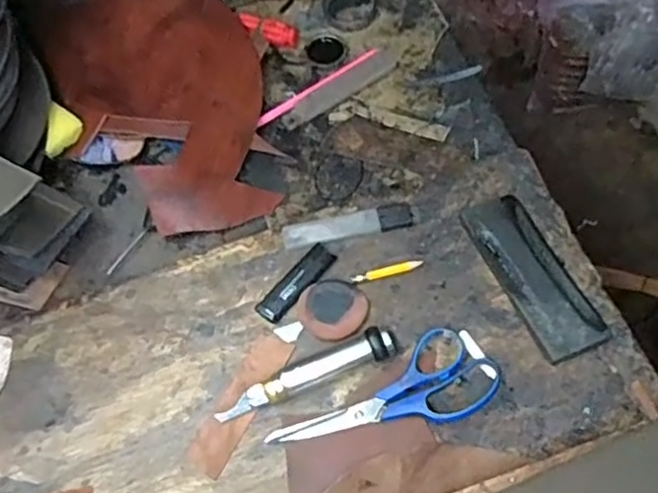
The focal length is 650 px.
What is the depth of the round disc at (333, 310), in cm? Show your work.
Edge pixels: (296, 309), (370, 309)
Real span ≈ 6.1 cm
Span in pixels = 370 − 296 = 74 px
Distance from the camera = focal length × real span / span in pixels = 650 × 6.1 / 74 = 53.6 cm
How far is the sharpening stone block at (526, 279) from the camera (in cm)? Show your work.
Edge pixels: (488, 200), (582, 352)
Real span ≈ 14.7 cm
Span in pixels = √((582 − 488)² + (352 − 200)²) = 179 px
Distance from the camera = focal length × real span / span in pixels = 650 × 14.7 / 179 = 53.4 cm
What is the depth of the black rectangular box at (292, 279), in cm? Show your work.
Edge pixels: (328, 248), (263, 318)
Real span ≈ 8.1 cm
Span in pixels = √((328 − 263)² + (318 − 248)²) = 96 px
Distance from the camera = focal length × real span / span in pixels = 650 × 8.1 / 96 = 54.8 cm
